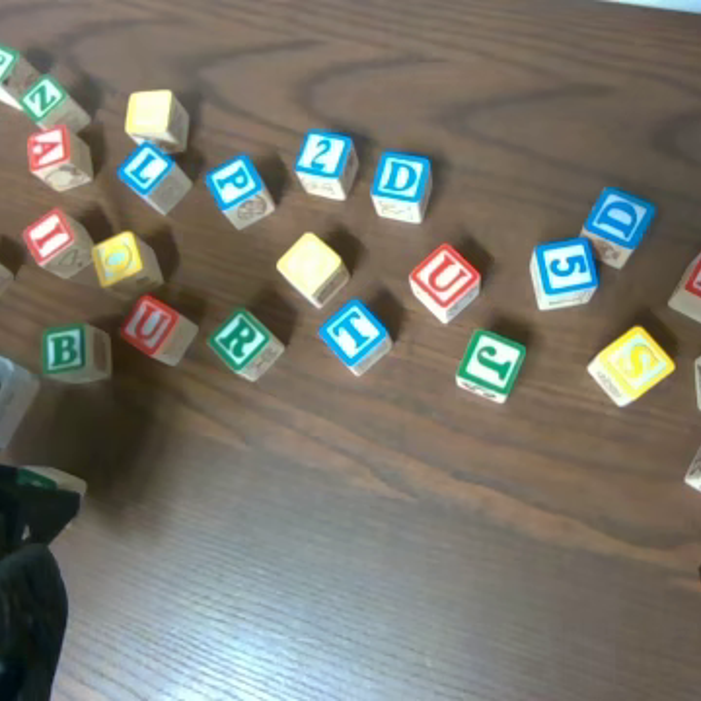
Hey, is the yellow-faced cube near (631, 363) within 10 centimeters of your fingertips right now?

no

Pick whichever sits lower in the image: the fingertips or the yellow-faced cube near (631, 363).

the fingertips

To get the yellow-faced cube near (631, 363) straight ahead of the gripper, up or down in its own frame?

down

